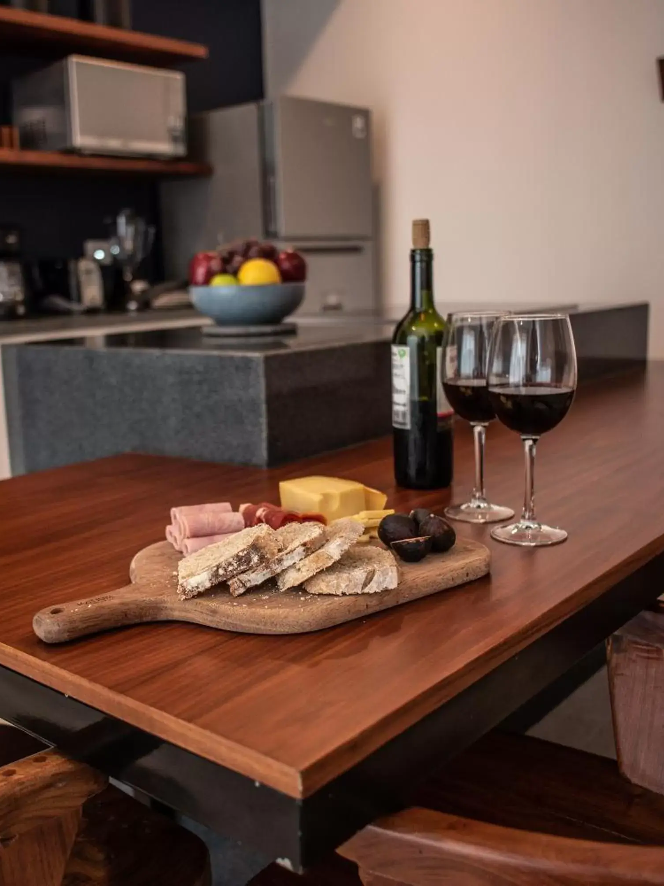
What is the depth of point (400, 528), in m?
0.90
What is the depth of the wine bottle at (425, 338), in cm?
122.4
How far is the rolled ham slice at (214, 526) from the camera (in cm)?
96.2
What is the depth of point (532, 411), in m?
0.96
